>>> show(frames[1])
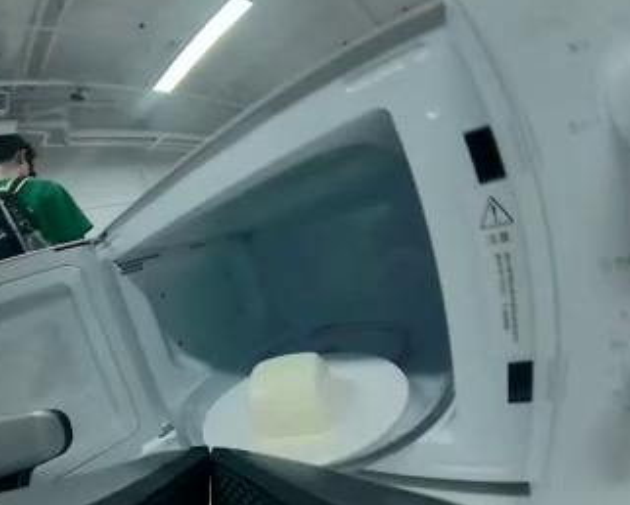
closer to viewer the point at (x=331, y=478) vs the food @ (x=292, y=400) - the point at (x=331, y=478)
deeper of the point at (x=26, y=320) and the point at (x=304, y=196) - the point at (x=304, y=196)
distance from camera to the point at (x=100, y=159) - 291.9 cm
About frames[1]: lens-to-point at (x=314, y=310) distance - 45.6 cm
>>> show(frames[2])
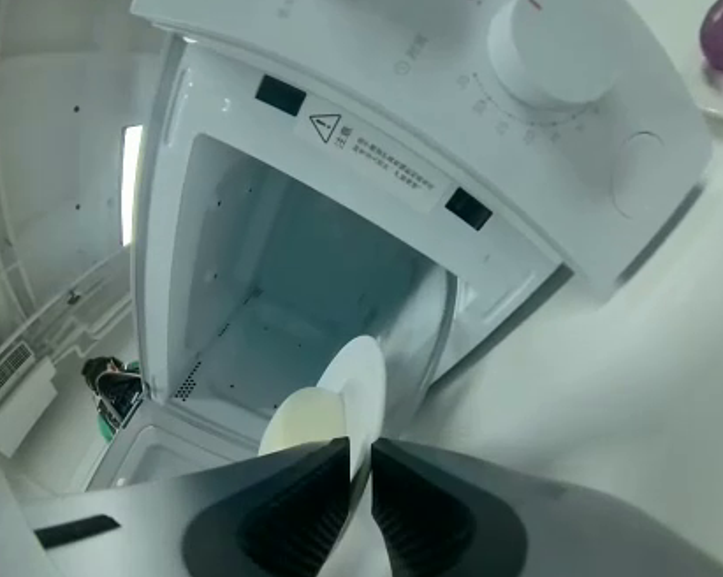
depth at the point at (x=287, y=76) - 9.6 cm
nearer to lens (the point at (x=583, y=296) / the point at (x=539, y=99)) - the point at (x=539, y=99)
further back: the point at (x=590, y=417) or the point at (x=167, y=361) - the point at (x=167, y=361)
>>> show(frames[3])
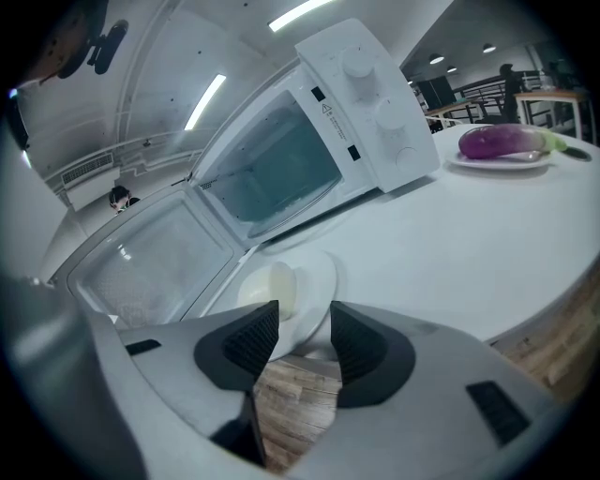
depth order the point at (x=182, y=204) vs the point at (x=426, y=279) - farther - the point at (x=182, y=204)
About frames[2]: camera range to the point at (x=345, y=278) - 43.6 cm
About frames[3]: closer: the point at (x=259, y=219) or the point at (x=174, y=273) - the point at (x=174, y=273)
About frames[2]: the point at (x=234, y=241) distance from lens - 32.5 cm
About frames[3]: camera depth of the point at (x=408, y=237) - 12.7 cm
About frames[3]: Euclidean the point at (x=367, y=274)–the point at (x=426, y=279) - 5.3 cm
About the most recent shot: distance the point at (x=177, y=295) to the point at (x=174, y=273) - 4.2 cm
